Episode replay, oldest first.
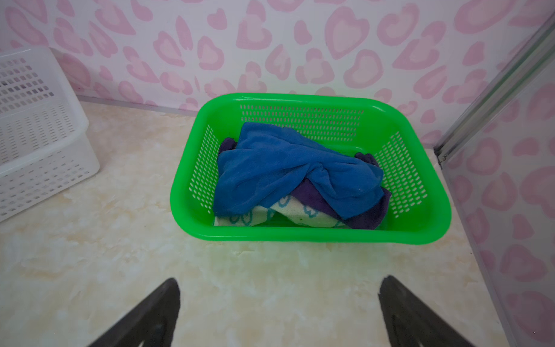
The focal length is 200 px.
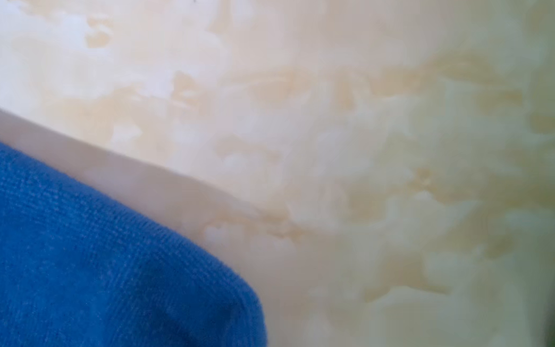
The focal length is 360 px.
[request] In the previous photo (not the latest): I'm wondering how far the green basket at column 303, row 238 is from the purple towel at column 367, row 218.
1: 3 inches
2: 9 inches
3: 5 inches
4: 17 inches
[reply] 3
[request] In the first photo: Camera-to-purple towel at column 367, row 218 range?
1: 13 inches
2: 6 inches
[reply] 1
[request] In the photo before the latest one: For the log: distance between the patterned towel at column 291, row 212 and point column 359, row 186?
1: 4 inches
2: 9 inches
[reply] 1
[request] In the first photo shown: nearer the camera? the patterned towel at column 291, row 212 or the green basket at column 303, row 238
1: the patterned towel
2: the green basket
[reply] 2
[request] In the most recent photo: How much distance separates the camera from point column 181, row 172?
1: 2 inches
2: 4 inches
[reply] 2
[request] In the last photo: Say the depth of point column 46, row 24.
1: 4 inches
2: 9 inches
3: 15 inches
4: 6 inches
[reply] 1
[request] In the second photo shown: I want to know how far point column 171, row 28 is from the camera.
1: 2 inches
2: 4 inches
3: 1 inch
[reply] 2
